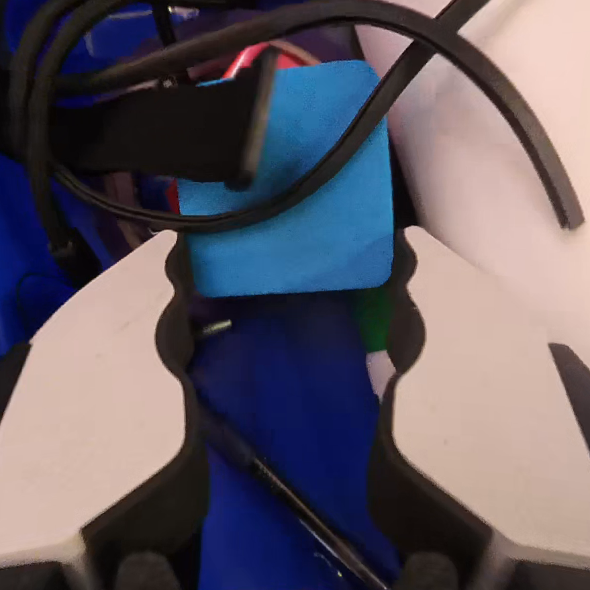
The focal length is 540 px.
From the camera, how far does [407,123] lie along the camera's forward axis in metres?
0.139

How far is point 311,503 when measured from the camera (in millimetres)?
183

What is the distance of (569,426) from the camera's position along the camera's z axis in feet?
0.250

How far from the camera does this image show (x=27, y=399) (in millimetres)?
80

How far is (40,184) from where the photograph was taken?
0.428ft

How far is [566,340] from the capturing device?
0.394ft

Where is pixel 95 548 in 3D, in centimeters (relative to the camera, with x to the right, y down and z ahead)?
(-2.3, 2.9, 6.3)

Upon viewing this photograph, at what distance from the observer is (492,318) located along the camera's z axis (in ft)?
0.315

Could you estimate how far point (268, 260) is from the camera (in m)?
0.131

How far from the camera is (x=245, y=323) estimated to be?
19.0 centimetres
